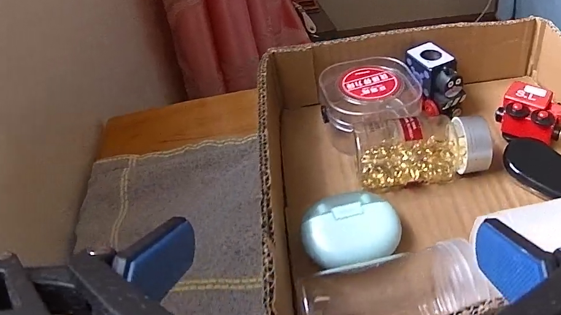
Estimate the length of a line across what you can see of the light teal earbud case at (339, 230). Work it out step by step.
Real size ≈ 5.9 cm
Endpoints: (301, 238), (399, 219)
Size in pixels = √((399 − 301)² + (238 − 219)²) = 100 px
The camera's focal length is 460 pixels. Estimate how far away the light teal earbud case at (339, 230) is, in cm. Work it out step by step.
Depth = focal length × real size ÷ size in pixels = 460 × 5.9 ÷ 100 = 27.1 cm
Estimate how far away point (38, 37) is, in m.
0.31
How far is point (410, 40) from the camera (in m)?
0.37
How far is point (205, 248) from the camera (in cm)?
29.2
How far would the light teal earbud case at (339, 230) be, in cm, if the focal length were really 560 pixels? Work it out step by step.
Depth = focal length × real size ÷ size in pixels = 560 × 5.9 ÷ 100 = 33.0 cm
